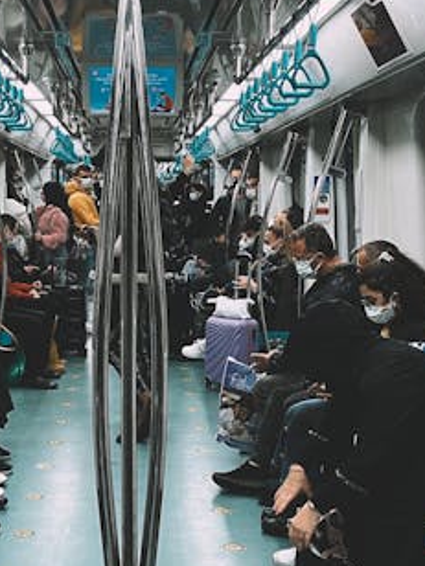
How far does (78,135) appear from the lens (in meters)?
15.1

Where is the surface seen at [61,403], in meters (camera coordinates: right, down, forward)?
(-1.26, 1.00, 7.15)

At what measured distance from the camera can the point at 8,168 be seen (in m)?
10.6

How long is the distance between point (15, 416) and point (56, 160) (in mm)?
6327

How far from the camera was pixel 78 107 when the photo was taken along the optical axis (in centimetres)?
1178

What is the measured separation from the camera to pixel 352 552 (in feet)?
10.4

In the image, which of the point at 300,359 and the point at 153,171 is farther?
the point at 300,359

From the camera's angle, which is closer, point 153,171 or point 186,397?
point 153,171

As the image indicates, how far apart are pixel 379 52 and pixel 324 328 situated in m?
2.06

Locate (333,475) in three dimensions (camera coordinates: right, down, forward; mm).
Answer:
(447, 716, 3287)

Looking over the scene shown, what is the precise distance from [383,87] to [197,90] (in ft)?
14.9

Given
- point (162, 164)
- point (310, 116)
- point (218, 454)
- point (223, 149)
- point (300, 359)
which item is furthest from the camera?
point (162, 164)

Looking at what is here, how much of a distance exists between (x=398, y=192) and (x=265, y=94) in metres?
1.09

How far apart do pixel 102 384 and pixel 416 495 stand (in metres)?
1.79

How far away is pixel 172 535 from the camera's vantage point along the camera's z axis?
169 inches

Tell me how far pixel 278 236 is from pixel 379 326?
3.27 m

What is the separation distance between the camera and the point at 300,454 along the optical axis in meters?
4.29

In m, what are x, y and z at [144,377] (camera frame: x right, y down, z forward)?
(-0.47, 0.65, 5.93)

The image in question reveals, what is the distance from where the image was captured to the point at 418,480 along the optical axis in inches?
128

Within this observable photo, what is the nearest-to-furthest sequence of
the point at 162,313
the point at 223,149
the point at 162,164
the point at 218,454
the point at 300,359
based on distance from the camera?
the point at 162,313
the point at 300,359
the point at 218,454
the point at 223,149
the point at 162,164

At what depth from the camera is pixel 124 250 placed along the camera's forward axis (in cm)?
192

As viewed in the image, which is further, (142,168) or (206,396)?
(206,396)

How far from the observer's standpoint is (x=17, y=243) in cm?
819
